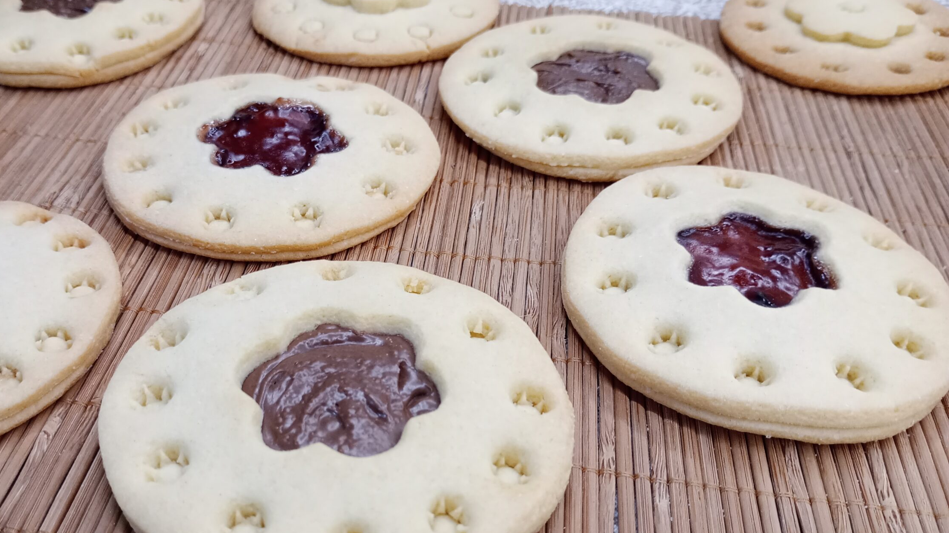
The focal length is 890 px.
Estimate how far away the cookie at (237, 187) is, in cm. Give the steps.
Endpoints: (102, 164), (439, 164)
Actual size ≈ 8.5 cm
Size in the image = 439 - 102 = 337 px
Depth = focal length · actual size / size in the image = 890 · 8.5 / 337 = 22.4 cm
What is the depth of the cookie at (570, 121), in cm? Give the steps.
Endpoints: (440, 97), (742, 97)
Actual size ≈ 8.4 cm
Size in the image = 742 - 440 = 302 px
Depth = focal length · actual size / size in the image = 890 · 8.4 / 302 = 24.8 cm
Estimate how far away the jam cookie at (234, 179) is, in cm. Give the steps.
Endpoints: (102, 167), (438, 167)
Actual size ≈ 8.5 cm
Size in the image = 438 - 102 = 336 px
Depth = focal length · actual size / size in the image = 890 · 8.5 / 336 = 22.5 cm
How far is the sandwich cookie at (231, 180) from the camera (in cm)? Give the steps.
Endpoints: (102, 166), (439, 166)
Actual size ≈ 8.5 cm
Size in the image = 439 - 102 = 337 px
Depth = focal length · actual size / size in the image = 890 · 8.5 / 337 = 22.4 cm
